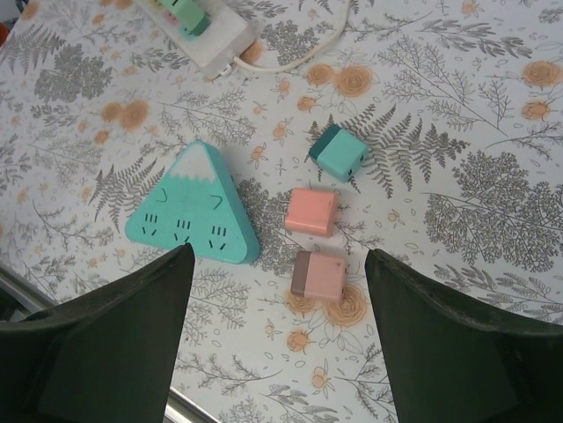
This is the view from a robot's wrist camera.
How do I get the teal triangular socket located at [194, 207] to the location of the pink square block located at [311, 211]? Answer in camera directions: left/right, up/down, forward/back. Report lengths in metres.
right 0.116 m, down 0.003 m and back 0.026 m
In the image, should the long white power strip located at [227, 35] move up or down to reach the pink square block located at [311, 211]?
down
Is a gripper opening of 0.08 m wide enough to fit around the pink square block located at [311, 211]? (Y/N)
Y
